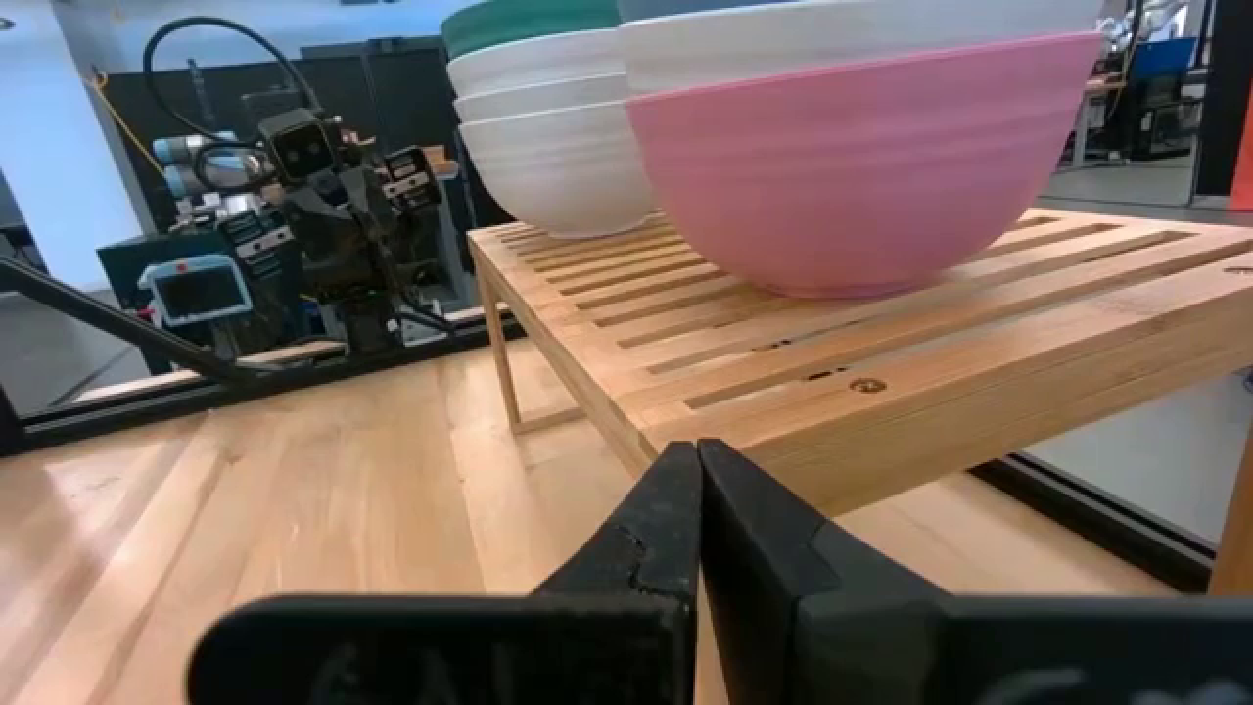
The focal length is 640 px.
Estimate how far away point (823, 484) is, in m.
0.144
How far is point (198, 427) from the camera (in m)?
0.632
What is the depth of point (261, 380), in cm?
68.5
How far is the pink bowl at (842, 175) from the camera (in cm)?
18.8
